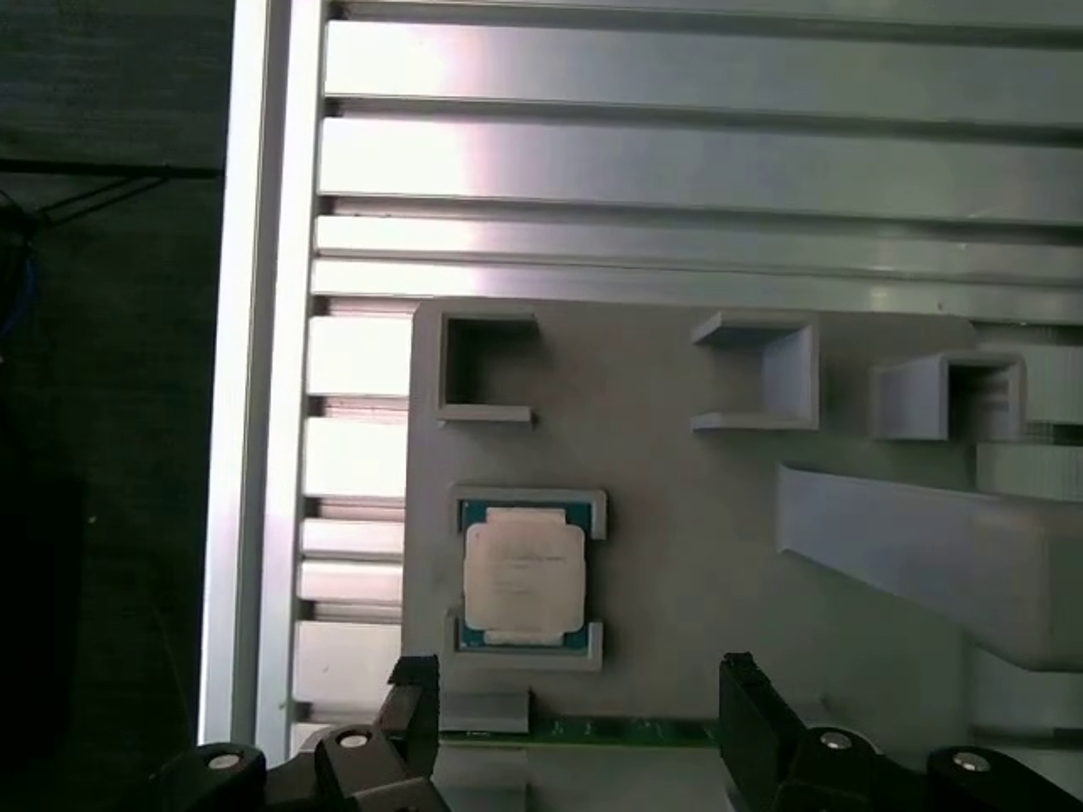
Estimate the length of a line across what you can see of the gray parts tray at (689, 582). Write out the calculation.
Actual size ≈ 15.6 cm
Opposite edges: (681, 716), (698, 307)
Apparent size = √((698 - 681)² + (716 - 307)²) = 409 px
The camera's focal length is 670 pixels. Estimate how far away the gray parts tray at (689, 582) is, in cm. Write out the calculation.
Depth = focal length · actual size / apparent size = 670 · 15.6 / 409 = 25.6 cm
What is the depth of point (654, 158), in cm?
26.6
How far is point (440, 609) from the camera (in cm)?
25.4
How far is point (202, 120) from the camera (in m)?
1.133
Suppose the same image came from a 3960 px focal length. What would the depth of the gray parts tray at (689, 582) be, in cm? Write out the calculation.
Depth = focal length · actual size / apparent size = 3960 · 15.6 / 409 = 151.0 cm
